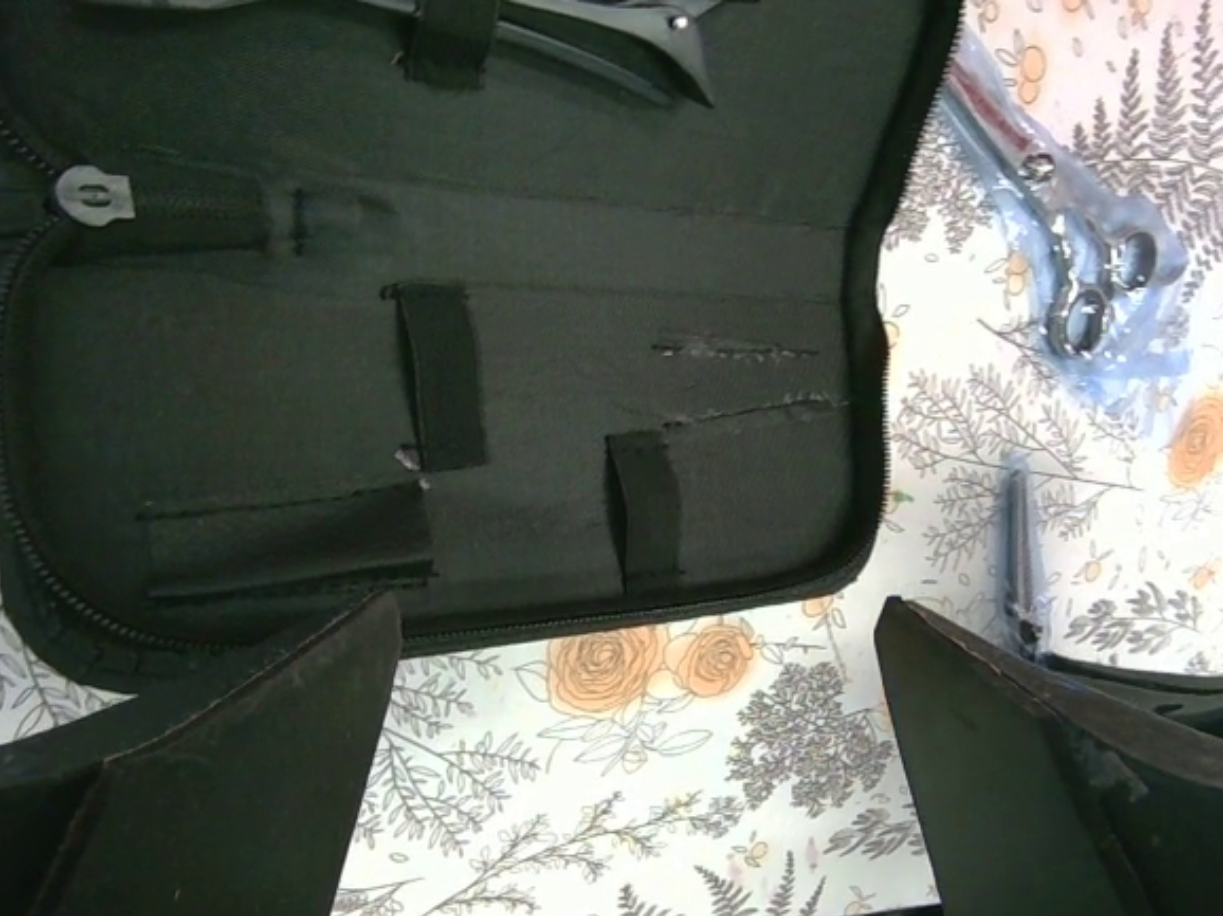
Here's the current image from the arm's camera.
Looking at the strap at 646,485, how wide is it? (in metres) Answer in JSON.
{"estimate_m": 0.018}

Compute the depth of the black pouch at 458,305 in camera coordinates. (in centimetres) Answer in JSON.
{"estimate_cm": 20.0}

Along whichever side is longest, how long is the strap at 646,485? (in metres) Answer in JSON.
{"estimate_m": 0.044}

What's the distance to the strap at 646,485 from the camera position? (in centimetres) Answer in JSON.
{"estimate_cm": 22.8}

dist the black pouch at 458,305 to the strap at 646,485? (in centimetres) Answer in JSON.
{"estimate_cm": 6.8}

